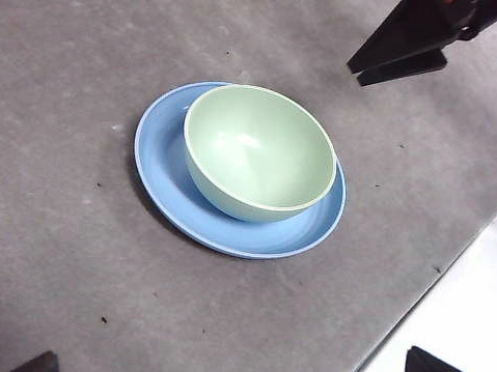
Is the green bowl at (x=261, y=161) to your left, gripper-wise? no
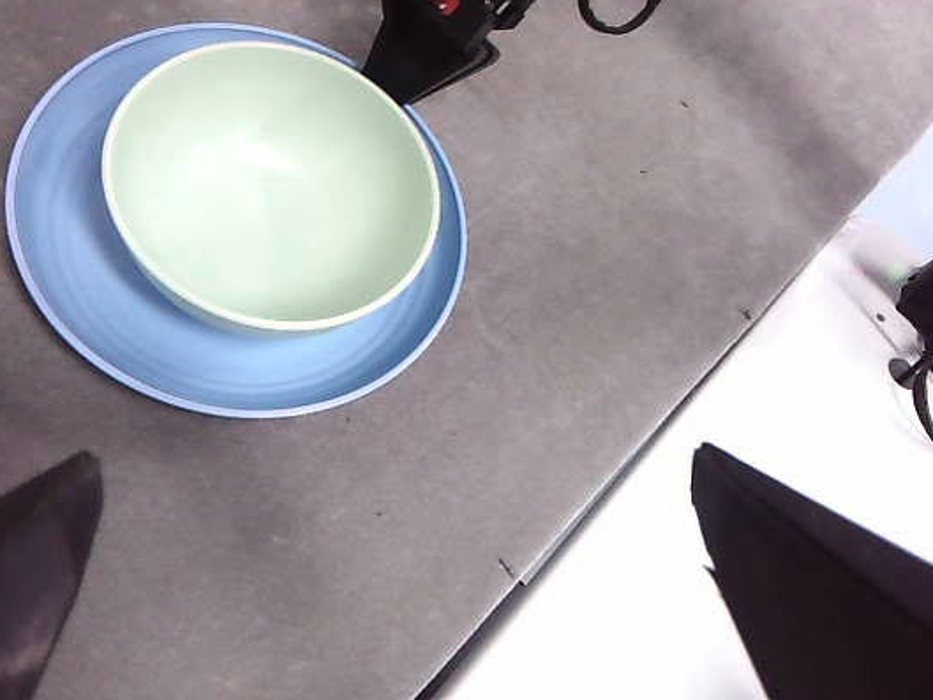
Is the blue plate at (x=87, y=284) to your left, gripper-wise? yes
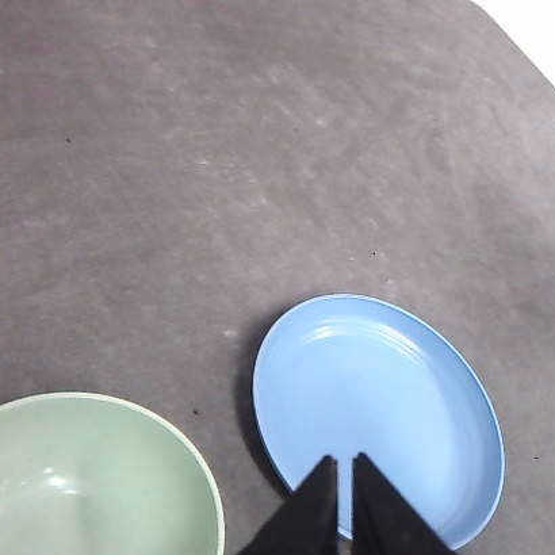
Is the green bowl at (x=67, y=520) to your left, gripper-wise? yes
